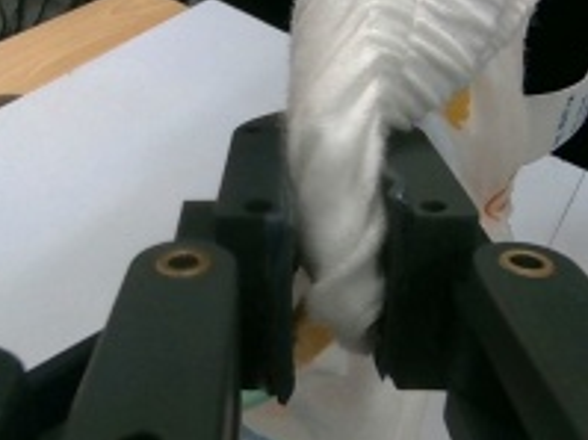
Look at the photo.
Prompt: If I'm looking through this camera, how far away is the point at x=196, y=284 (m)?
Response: Roughly 0.073 m

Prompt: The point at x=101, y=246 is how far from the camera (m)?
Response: Roughly 0.394 m

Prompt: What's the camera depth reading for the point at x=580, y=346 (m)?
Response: Roughly 0.063 m

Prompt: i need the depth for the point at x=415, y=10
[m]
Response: Roughly 0.105 m

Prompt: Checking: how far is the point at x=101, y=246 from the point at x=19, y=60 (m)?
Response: Roughly 0.255 m

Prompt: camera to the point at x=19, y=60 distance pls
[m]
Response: Roughly 0.554 m

